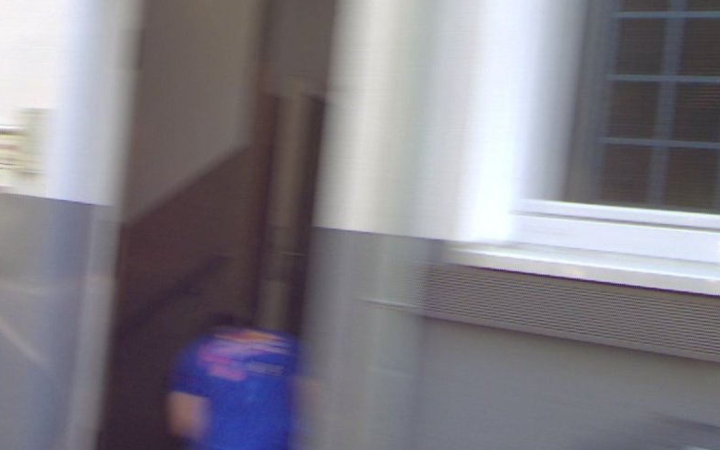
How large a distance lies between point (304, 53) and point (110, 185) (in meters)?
2.88

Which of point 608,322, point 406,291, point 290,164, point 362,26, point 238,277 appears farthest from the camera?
point 290,164

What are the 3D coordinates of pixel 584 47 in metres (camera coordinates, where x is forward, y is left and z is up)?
(2.73, -0.63, 0.49)

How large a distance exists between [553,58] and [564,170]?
32cm

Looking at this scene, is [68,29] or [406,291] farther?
[68,29]

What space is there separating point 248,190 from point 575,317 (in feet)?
8.71

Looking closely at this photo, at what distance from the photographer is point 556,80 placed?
9.31ft

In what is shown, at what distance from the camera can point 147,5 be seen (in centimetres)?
369

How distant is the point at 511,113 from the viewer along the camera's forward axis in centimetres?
273

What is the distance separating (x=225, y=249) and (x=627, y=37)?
260 centimetres

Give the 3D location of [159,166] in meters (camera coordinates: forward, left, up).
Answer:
(5.03, 1.13, 0.32)

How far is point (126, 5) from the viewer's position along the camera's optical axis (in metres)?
3.52

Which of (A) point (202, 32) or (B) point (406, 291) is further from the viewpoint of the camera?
(A) point (202, 32)

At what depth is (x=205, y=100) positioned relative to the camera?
4.93 m

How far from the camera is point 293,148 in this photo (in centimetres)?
530

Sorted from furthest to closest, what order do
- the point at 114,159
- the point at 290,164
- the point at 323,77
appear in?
the point at 323,77 → the point at 290,164 → the point at 114,159

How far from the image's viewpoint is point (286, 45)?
5942 millimetres

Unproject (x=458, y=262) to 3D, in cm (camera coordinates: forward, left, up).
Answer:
(261, -27, -10)

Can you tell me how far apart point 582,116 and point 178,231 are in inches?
107

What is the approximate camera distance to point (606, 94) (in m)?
2.77

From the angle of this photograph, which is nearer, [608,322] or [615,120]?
[608,322]

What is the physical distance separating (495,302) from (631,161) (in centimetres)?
62

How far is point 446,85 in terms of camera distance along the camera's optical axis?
2687 mm
